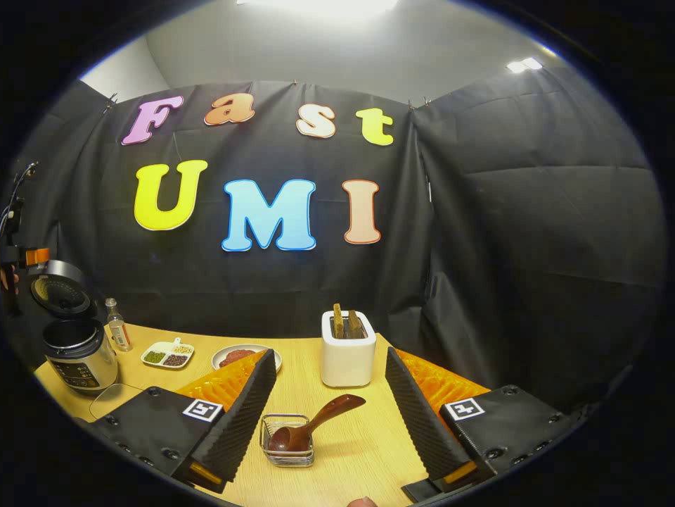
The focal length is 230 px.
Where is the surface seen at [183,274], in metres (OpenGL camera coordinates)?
(-0.610, -0.094, -0.738)

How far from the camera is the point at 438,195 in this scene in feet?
3.061

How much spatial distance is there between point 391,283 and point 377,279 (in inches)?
2.86

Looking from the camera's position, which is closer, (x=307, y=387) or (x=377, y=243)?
(x=307, y=387)

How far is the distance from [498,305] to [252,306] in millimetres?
953

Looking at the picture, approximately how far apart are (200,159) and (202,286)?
2.006 feet

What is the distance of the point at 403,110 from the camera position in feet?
3.580

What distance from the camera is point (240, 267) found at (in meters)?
0.824

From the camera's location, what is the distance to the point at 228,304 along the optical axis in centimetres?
80.7

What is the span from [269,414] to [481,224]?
3.091ft

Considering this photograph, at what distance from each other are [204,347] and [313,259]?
58.3cm

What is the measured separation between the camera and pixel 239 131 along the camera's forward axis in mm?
800

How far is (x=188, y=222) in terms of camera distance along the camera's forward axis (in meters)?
0.740

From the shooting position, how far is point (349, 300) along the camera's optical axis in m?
0.988

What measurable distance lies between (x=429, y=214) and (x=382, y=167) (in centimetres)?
35.3

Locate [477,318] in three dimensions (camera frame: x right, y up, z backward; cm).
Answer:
(54.8, -28.2, -71.5)

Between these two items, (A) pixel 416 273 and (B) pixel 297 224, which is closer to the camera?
(B) pixel 297 224

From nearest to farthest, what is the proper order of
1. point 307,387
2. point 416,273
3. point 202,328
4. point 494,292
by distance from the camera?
1. point 307,387
2. point 494,292
3. point 202,328
4. point 416,273

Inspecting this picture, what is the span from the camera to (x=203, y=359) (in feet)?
1.706

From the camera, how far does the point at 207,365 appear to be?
0.491 meters

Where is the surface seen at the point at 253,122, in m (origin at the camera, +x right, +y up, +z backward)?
(-0.383, 0.690, -0.821)

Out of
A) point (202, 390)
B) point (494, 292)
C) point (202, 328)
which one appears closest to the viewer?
point (202, 390)

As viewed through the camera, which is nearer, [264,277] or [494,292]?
[494,292]
